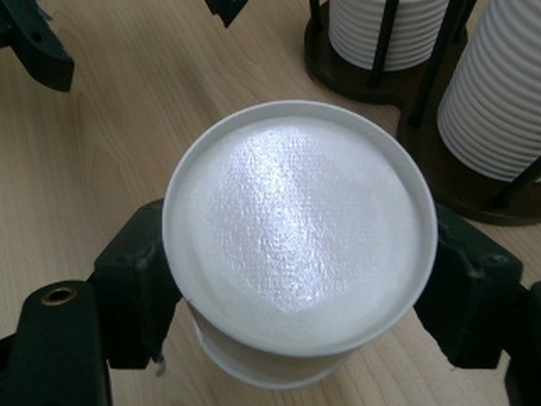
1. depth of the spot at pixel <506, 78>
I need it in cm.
About 15.4 cm.
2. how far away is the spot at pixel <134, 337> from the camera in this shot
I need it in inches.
2.7 in from the camera.
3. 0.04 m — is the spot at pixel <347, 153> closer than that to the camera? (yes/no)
No
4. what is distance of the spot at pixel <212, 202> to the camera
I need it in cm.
Roughly 8.1 cm from the viewpoint.
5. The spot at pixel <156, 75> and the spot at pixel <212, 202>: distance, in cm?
Best guess: 23.4 cm.
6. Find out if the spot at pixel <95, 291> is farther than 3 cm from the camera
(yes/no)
Yes
